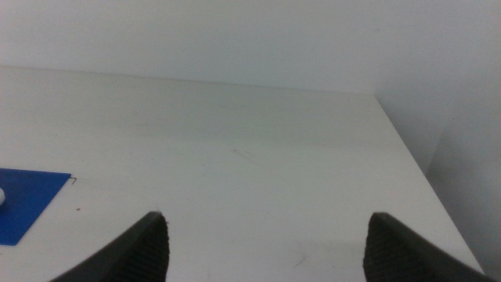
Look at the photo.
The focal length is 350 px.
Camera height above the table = 24.0 centimeters
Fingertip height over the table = 15.4 centimeters
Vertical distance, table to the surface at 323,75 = 3.1 centimeters
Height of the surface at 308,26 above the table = 11.5 centimeters
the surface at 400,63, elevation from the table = 6.4 centimeters
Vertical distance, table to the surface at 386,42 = 9.9 centimeters
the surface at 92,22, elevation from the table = 9.2 centimeters
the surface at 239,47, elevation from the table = 6.9 centimeters
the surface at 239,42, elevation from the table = 8.0 centimeters
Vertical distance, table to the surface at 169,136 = 0.0 centimeters
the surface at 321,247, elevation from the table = 0.0 centimeters
